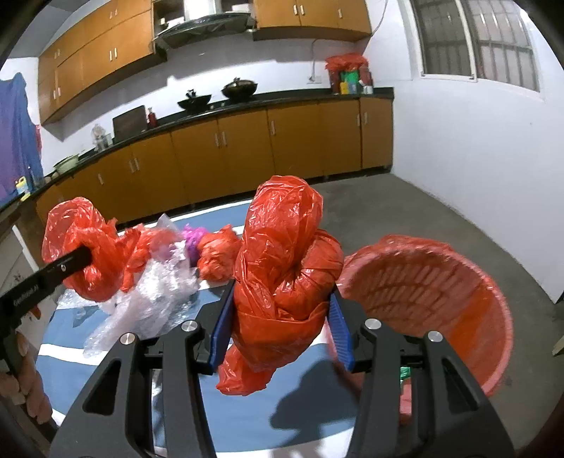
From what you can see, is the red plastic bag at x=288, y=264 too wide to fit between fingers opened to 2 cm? yes
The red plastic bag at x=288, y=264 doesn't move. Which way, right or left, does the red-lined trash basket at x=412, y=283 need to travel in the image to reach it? left
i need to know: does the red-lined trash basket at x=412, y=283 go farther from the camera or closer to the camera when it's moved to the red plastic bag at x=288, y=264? closer
